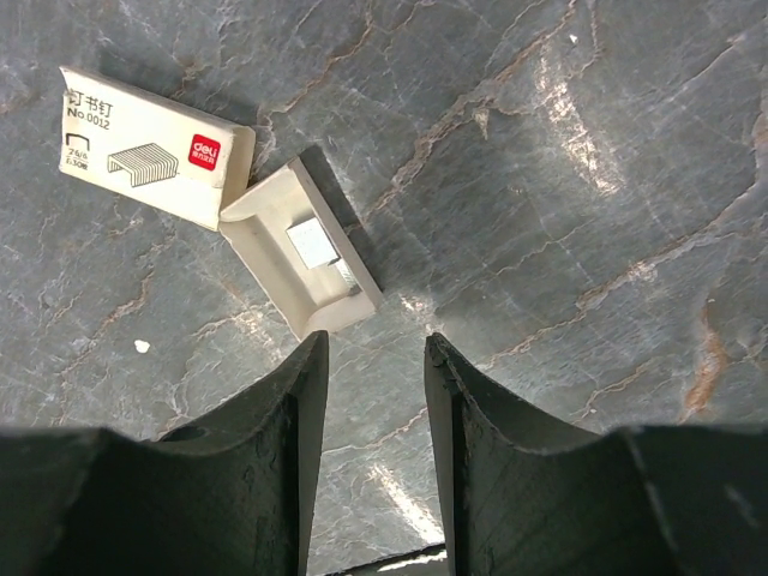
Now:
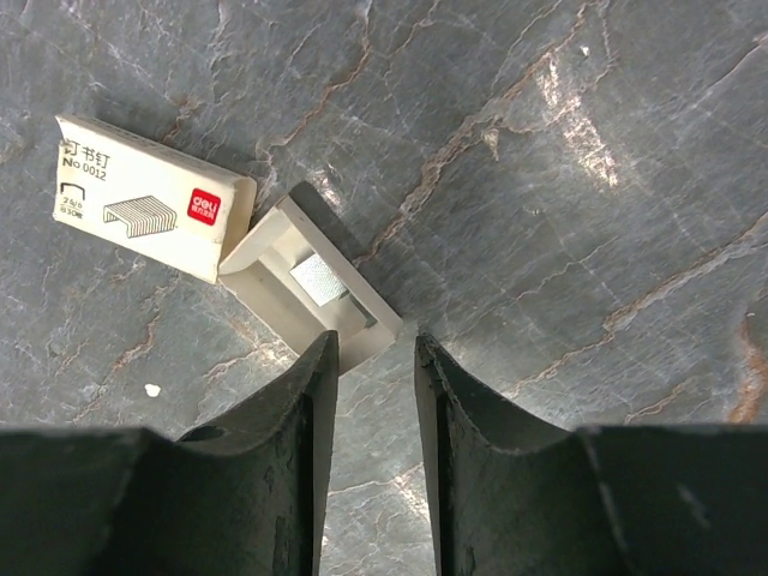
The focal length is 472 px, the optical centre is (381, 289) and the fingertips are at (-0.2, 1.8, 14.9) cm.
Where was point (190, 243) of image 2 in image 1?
[191, 190]
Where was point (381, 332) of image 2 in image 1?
[365, 301]
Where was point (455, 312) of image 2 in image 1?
[438, 284]
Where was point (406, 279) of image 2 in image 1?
[393, 248]
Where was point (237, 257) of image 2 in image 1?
[237, 208]
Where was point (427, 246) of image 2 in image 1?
[415, 218]
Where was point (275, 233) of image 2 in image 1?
[279, 192]
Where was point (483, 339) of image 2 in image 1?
[463, 311]
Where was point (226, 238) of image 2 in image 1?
[226, 184]
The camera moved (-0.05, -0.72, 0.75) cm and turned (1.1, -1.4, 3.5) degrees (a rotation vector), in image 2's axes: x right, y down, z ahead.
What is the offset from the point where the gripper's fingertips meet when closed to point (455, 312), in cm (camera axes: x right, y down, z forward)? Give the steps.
Match in image 1: (438, 284)
Lens distortion: small
With the camera's turn undone = (438, 284) rotated by (-1.1, 1.4, -3.5) degrees = (450, 289)
Shift in y = 289 - 312 = -23 px
Pixels from centre = 289 - 289 = 0 px
Depth = (focal length * move down - pixels from centre * move ahead) / shift = (472 * (-0.72) - 0 * 0.75) / (-23) = (-339.84 - 0) / (-23) = -339.84 / (-23) = 14.8 cm
Right of the camera = (x - centre x) * depth / focal length = (455 - 381) * 14.8 / 472 = 2.3 cm
Down from the camera = (y - centre y) * depth / focal length = (312 - 289) * 14.8 / 472 = 0.7 cm
From the fingertips = (right, down, depth) - fingertips = (2.3, 0.7, 14.8) - (-0.2, 1.8, 14.9) = (2.5, -1.1, -0.1) cm
Would closing now pinch that exact spot? maybe
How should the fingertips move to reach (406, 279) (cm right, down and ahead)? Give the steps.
Match in image 1: (393, 248)
Lens distortion: small
With the camera's turn undone = (393, 248) rotated by (-1.1, 1.4, -3.5) degrees = (402, 256)
Shift in y = 256 - 279 = -23 px
Pixels from centre = 256 - 289 = -33 px
Depth = (focal length * move down - pixels from centre * move ahead) / shift = (472 * (-0.72) - (-33) * 0.75) / (-23) = (-339.84 - (-24.75)) / (-23) = -315.09 / (-23) = 13.7 cm
Right of the camera = (x - centre x) * depth / focal length = (406 - 381) * 13.7 / 472 = 0.7 cm
Down from the camera = (y - centre y) * depth / focal length = (279 - 289) * 13.7 / 472 = -0.3 cm
From the fingertips = (right, down, depth) - fingertips = (0.7, -0.3, 13.7) - (-0.2, 1.8, 14.9) = (0.9, -2.1, -1.2) cm
Would closing now pinch that exact spot? no
